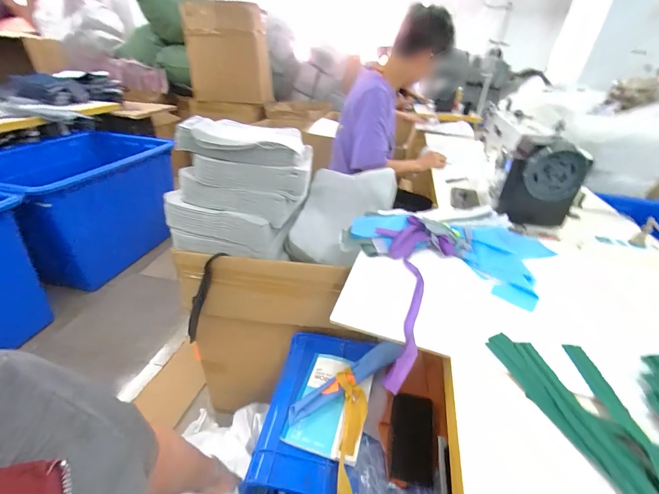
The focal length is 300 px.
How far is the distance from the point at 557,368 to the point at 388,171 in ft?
2.023

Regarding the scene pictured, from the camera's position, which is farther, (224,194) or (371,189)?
(371,189)

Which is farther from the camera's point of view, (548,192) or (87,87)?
(87,87)

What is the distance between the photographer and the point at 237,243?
27.71 inches

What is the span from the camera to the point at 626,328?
46.6cm

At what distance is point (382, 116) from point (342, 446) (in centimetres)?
95.1

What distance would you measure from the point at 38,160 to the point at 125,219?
1.531 ft

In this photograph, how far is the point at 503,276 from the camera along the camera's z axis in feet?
1.918

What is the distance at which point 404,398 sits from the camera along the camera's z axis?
2.164 ft

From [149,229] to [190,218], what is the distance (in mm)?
1236

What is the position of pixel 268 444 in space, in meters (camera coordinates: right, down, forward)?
(-0.115, 0.373, 0.561)

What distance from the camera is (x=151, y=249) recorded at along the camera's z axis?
1.742 meters

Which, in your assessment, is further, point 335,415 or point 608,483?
point 335,415

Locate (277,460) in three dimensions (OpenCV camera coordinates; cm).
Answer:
(-9.4, 38.8, 54.0)

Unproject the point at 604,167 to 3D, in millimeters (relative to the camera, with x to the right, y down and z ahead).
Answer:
(1290, -372, 1396)

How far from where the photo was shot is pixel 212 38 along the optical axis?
84.41 inches

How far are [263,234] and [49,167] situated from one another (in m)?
1.487

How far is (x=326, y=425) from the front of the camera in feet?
1.931

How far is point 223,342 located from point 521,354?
28.87 inches

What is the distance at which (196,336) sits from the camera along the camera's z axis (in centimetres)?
85.0

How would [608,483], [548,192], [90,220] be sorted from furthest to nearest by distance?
[90,220] > [548,192] > [608,483]

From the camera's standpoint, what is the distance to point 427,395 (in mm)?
645

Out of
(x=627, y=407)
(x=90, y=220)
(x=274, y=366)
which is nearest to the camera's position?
(x=627, y=407)
